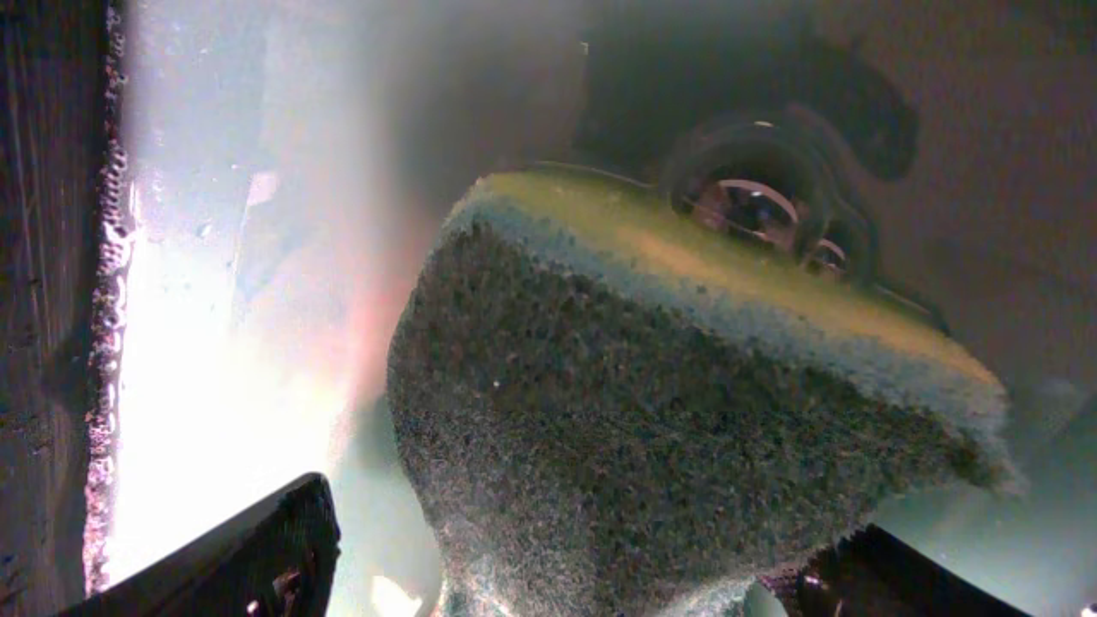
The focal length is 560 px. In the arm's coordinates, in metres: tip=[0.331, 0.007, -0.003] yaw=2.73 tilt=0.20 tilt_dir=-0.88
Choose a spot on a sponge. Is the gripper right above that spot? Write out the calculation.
Sponge: at (688, 427)
Going straight down, the gripper lands at: (547, 506)
Gap right in the image: about 0.020 m
Gap up in the image: about 0.032 m
Image right, in the arm's axes = (cos(yaw), sin(yaw)) = (cos(2.73), sin(2.73)) = (-0.916, 0.400)
Image up, in the arm's axes = (-sin(yaw), cos(yaw)) = (-0.400, -0.916)
Move = gap right * image right + gap up * image up = 0.020 * (-0.916, 0.400) + 0.032 * (-0.400, -0.916) = (-0.031, -0.021) m
Goal = tip + move = (0.331, 0.007) + (-0.031, -0.021) = (0.300, -0.014) m
Length of the move = sqrt((-0.031)^2 + (-0.021)^2) = 0.037 m
Lined up (within 0.02 m)? 0.037 >= 0.02, so no
